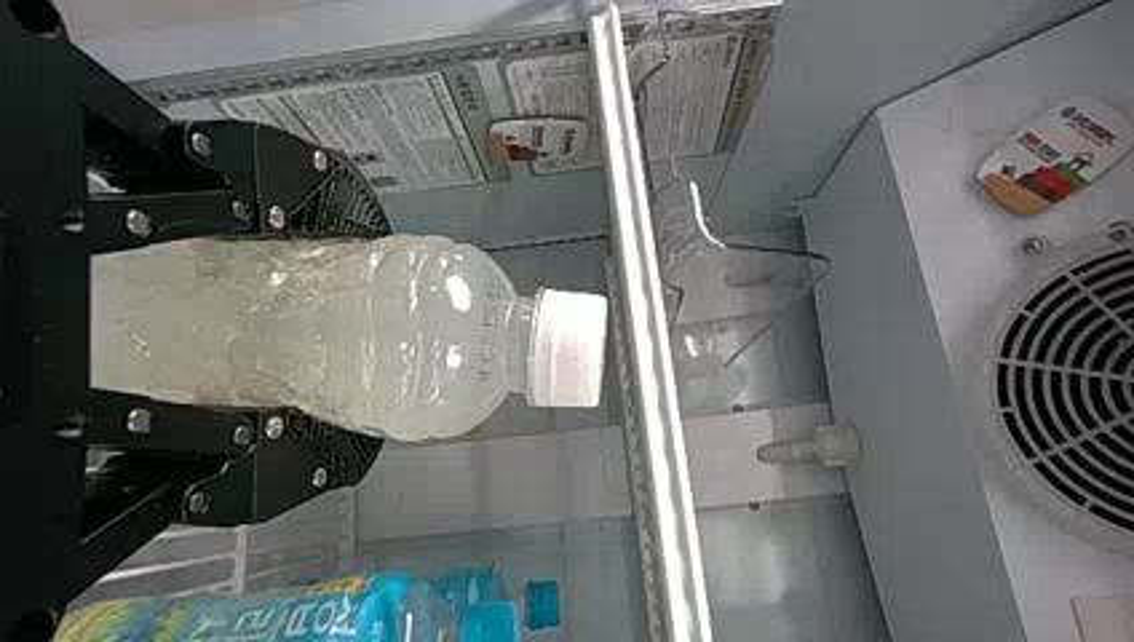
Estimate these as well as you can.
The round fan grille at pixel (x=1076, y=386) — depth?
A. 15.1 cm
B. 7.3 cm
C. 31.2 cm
C. 31.2 cm
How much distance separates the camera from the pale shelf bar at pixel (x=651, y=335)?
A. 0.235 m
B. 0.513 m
A. 0.235 m
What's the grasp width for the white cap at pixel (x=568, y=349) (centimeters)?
1.8 cm
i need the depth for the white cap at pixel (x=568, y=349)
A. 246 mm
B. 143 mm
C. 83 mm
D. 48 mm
B. 143 mm
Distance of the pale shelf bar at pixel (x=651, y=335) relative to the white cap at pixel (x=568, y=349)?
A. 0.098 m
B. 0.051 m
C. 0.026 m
A. 0.098 m
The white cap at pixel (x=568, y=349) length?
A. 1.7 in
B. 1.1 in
B. 1.1 in
